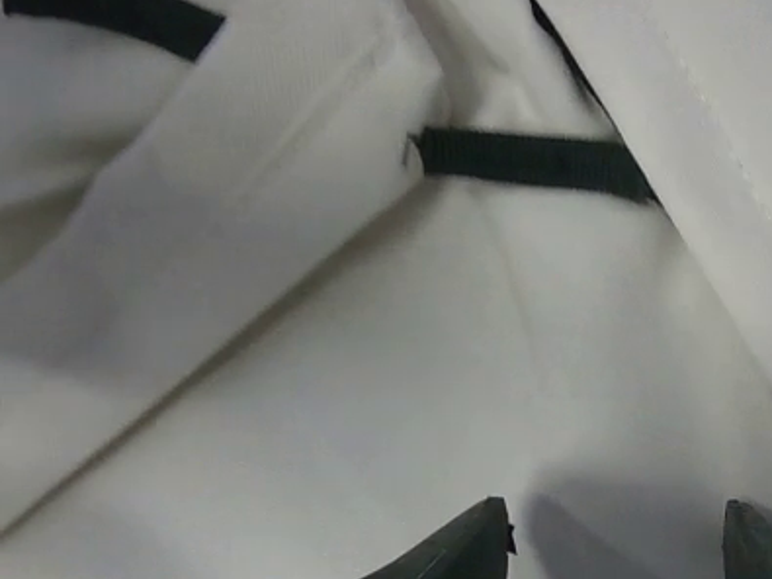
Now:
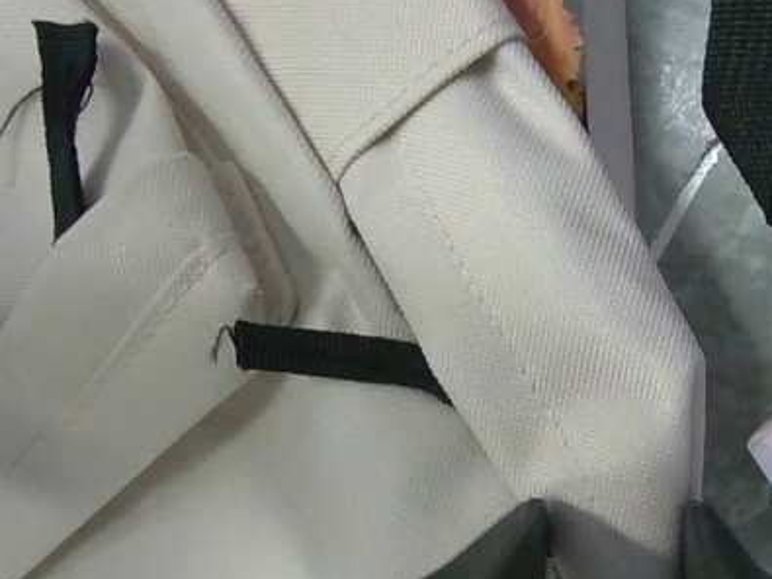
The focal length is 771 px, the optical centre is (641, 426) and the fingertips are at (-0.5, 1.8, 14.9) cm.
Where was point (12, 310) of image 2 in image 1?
[163, 99]
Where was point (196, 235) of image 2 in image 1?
[382, 11]
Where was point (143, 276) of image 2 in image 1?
[322, 57]
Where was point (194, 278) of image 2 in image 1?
[378, 60]
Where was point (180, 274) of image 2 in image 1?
[363, 56]
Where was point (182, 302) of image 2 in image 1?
[363, 87]
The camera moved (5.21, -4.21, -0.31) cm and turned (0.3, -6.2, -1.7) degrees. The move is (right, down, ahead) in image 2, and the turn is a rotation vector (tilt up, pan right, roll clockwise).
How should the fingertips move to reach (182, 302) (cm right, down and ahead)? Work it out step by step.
Same point in image 1: (363, 87)
Lens distortion: small
Without the rotation = (363, 87) rotated by (-0.3, 6.2, 1.7) degrees = (464, 96)
Parallax in x = 464 − 182 = 282 px
Pixels from centre = 464 − 641 = -177 px
Depth = (focal length × move right − pixels from centre × move ahead) ÷ parallax = (771 × 5.21 − (-177) × (-0.31)) ÷ 282 = (4016.91 − 54.87) ÷ 282 = 3962.04 ÷ 282 = 14.0 cm
Right of the camera = (x − centre x) × depth ÷ focal length = (182 − 641) × 14.0 ÷ 771 = -8.3 cm
Down from the camera = (y − centre y) × depth ÷ focal length = (302 − 426) × 14.0 ÷ 771 = -2.3 cm
Offset = (right, down, depth) − fingertips = (-8.3, -2.3, 14.0) − (-0.5, 1.8, 14.9) = (-7.8, -4.1, -0.9) cm
Between the fingers? no
